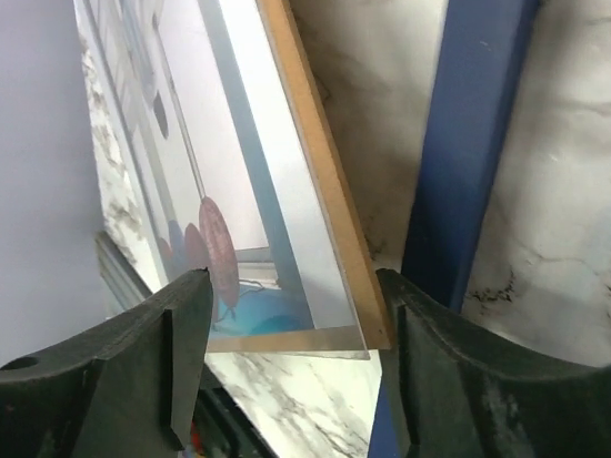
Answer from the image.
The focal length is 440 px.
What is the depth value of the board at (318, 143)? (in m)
about 0.126m
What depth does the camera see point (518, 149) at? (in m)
about 0.123m
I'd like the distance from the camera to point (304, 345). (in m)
about 0.160m
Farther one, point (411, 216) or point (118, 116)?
point (118, 116)
